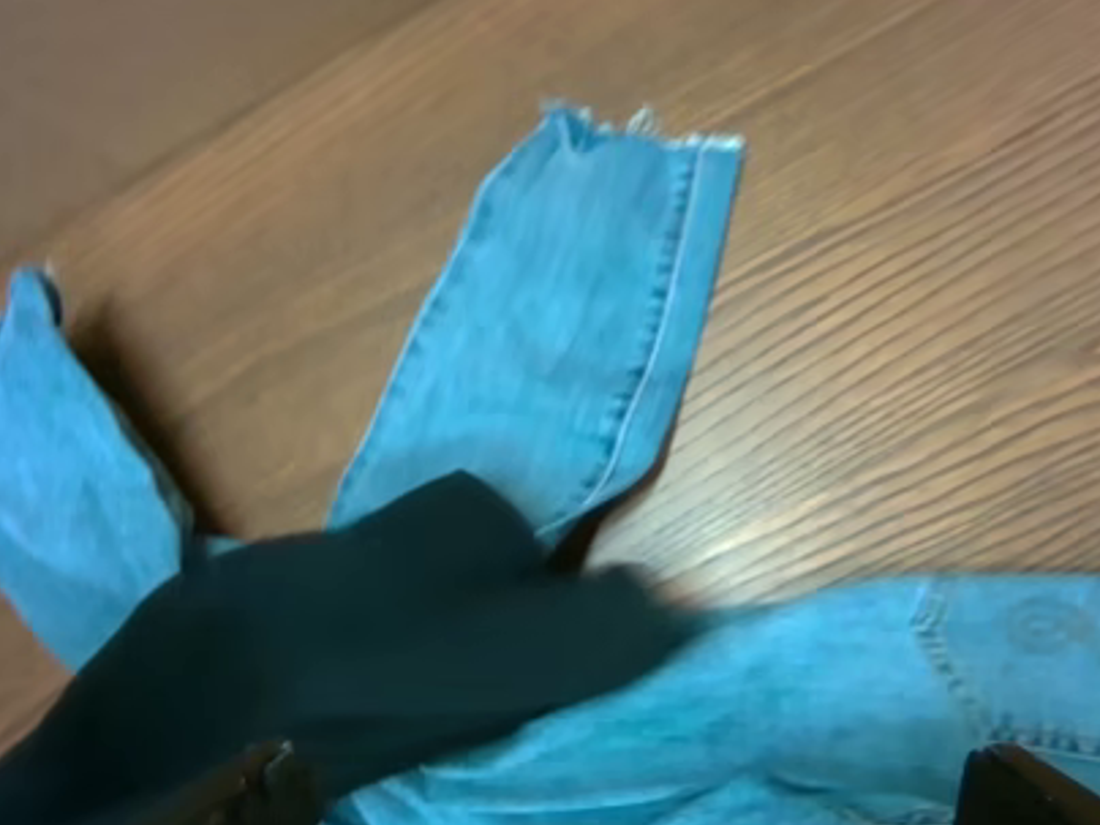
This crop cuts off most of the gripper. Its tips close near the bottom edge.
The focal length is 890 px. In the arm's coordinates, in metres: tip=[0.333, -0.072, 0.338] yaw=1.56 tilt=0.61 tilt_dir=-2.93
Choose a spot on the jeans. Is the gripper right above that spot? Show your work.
Jeans: pixel (997, 714)
Spot straight below the gripper: (743, 653)
Gap right in the picture ≈ 0.114 m
Gap up in the picture ≈ -0.026 m
Picture right, in the arm's axes = (cos(yaw), sin(yaw)) = (cos(1.56), sin(1.56)) = (0.011, 1.000)
Picture up, in the arm's axes = (-sin(yaw), cos(yaw)) = (-1.000, 0.011)
Move = gap right × picture right + gap up × picture up = 0.114 × (0.011, 1.000) + (-0.026) × (-1.000, 0.011) = (0.027, 0.114) m
Target = tip + move = (0.333, -0.072) + (0.027, 0.114) = (0.360, 0.042) m
Length of the move = √(0.027² + 0.114²) = 0.117 m
Lined up (within 0.02 m)? 0.117 ≥ 0.02, so no
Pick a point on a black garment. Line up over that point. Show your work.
Black garment: pixel (317, 660)
Spot straight below the gripper: (743, 653)
Gap right in the picture ≈ -0.200 m
Gap up in the picture ≈ -0.006 m
Picture right, in the arm's axes = (cos(yaw), sin(yaw)) = (cos(1.56), sin(1.56)) = (0.011, 1.000)
Picture up, in the arm's axes = (-sin(yaw), cos(yaw)) = (-1.000, 0.011)
Move = gap right × picture right + gap up × picture up = -0.200 × (0.011, 1.000) + (-0.006) × (-1.000, 0.011) = (0.004, -0.200) m
Target = tip + move = (0.333, -0.072) + (0.004, -0.200) = (0.337, -0.272) m
Length of the move = √(0.004² + (-0.200)²) = 0.200 m
Lined up before moving (within 0.02 m)? 0.200 ≥ 0.02, so no
